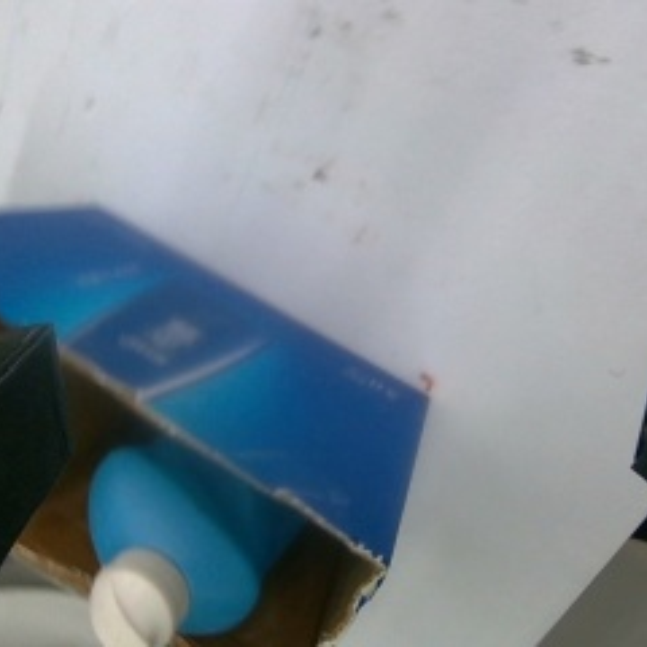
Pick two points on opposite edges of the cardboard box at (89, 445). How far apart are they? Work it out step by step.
Physical span: about 17.5 cm
Opposite edges: (25, 557), (193, 265)
Span in the image = sqrt((193 - 25)^2 + (557 - 265)^2) = 337 px
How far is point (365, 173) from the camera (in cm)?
32.6
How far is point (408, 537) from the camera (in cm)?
37.2
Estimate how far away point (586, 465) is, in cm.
33.1
